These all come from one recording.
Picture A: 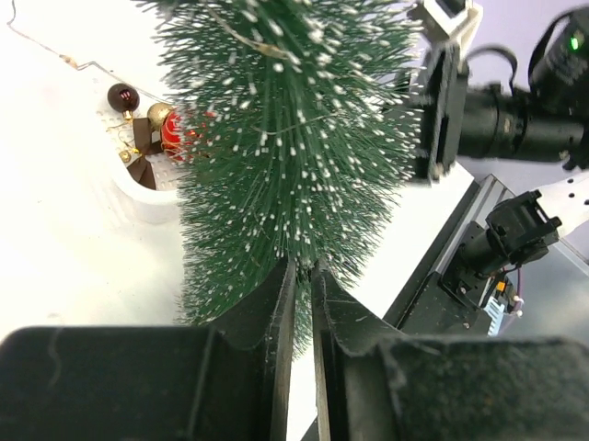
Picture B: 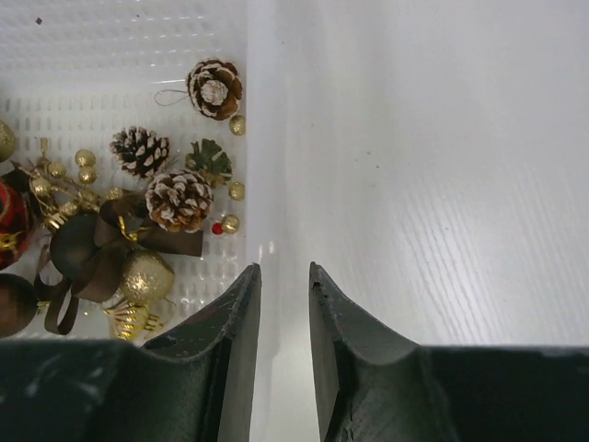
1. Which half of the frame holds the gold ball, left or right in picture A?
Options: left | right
left
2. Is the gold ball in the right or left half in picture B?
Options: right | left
left
